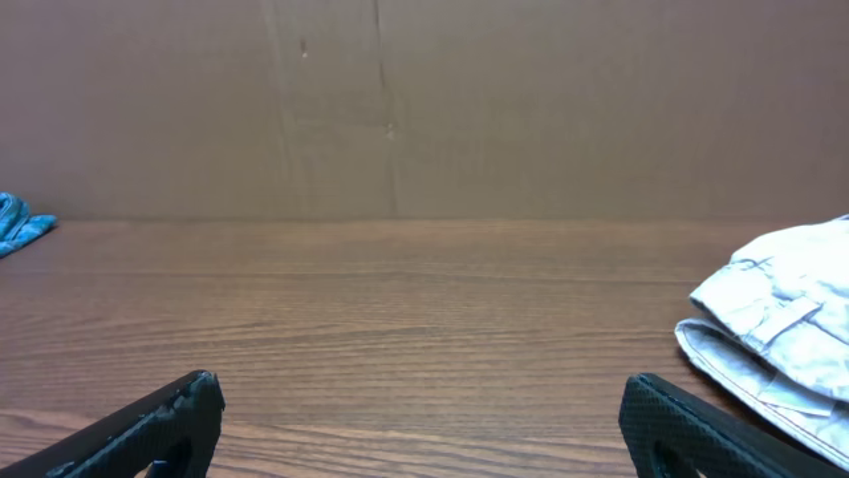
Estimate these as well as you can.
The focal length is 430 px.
What's the remaining forward stroke to the white tag at 785,393?
Options: 5 inches | 12 inches
Answer: 5 inches
The white tag at 785,393, left or right of the fingertips, and how much?
Options: 9 inches to the left | 9 inches to the right
Answer: 9 inches to the right
